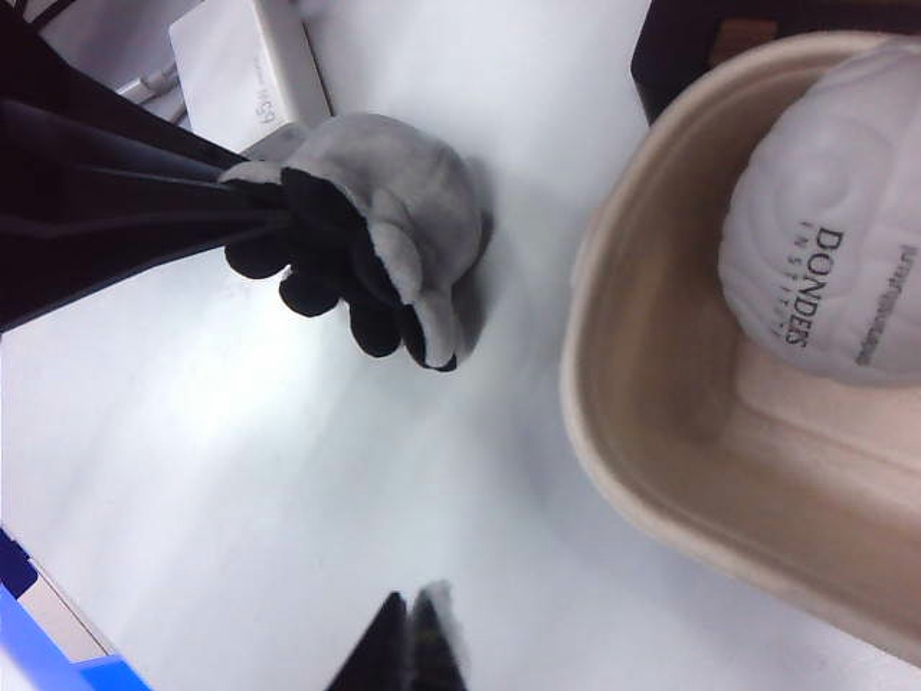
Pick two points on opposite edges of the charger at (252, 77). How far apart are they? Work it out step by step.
Physical span ~ 4.9 cm
Opposite edges: (184, 95), (314, 62)
Span in the image = sqrt((314 - 184)**2 + (95 - 62)**2) = 134 px
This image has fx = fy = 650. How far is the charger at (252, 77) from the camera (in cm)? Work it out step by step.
Depth = focal length * physical span / span in the image = 650 * 4.9 / 134 = 23.8 cm
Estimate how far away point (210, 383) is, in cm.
26.2
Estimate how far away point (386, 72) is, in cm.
24.7
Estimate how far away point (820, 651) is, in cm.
16.9
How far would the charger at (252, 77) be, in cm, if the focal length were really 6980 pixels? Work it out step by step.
Depth = focal length * physical span / span in the image = 6980 * 4.9 / 134 = 255.2 cm
